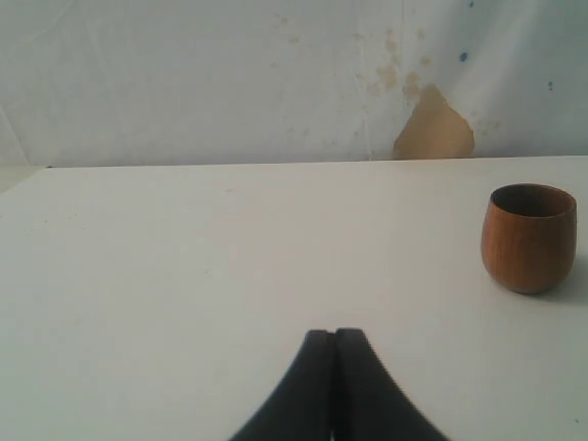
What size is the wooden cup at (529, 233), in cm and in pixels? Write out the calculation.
True size ≈ 9.2 cm
Opposite edges: (529, 184), (529, 293)
Size in the image = 293 − 184 = 109 px
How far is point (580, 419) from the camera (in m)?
0.312
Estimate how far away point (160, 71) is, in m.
0.713
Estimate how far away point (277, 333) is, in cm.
40.5
